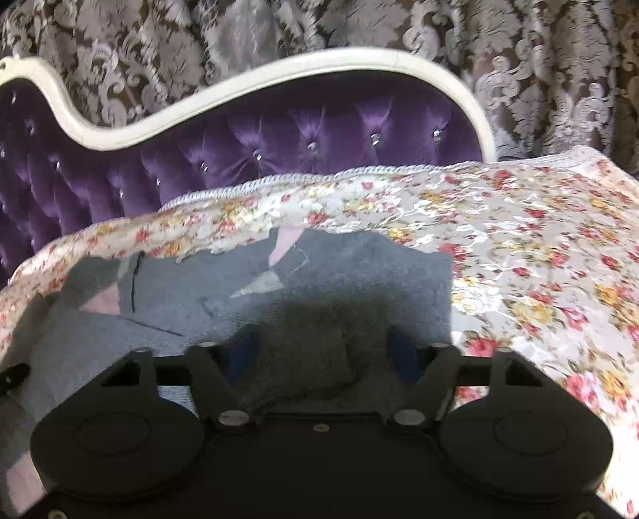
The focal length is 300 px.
<question>Find the distance between the garment at (344, 272) and the camera.</question>
<answer>Approx. 21.1 cm.</answer>
<question>the point at (179, 303) vs the point at (457, 476), which is further away</question>
<answer>The point at (179, 303).</answer>
<question>How far away from the viewer does the point at (368, 90) sit?</question>
<answer>Approx. 37.2 cm.</answer>
<question>nearer the camera? the point at (160, 234) or the bedspread at (539, 280)</question>
<answer>The bedspread at (539, 280).</answer>
<question>how far between the bedspread at (539, 280) and the garment at (344, 272)</question>
<answer>Approx. 15.0 cm.</answer>
